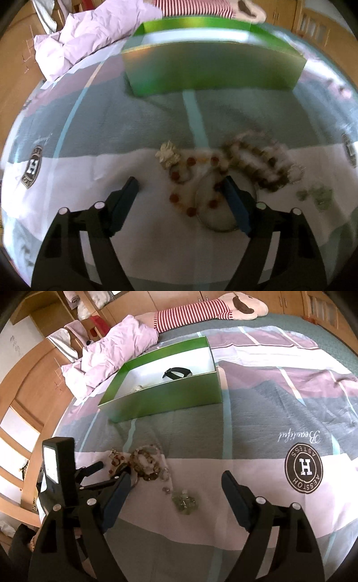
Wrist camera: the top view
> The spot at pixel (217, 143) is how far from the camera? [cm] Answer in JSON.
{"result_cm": 13.3}
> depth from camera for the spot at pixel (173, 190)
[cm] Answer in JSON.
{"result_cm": 11.3}
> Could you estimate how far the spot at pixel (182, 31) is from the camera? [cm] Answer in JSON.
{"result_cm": 24.4}
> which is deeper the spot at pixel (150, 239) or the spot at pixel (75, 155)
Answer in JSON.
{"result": "spot at pixel (75, 155)"}
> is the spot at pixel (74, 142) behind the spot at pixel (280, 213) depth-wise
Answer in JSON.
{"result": true}
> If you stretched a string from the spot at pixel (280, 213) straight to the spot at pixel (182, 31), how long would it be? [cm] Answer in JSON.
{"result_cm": 35.9}
